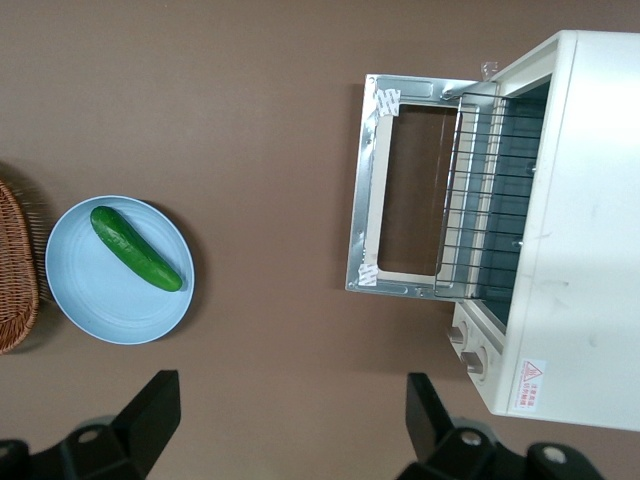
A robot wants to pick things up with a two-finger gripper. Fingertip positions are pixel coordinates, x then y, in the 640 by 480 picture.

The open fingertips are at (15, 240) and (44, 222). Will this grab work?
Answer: No

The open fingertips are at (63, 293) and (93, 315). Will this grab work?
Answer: No

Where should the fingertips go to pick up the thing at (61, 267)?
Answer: [[116, 263], [164, 238]]

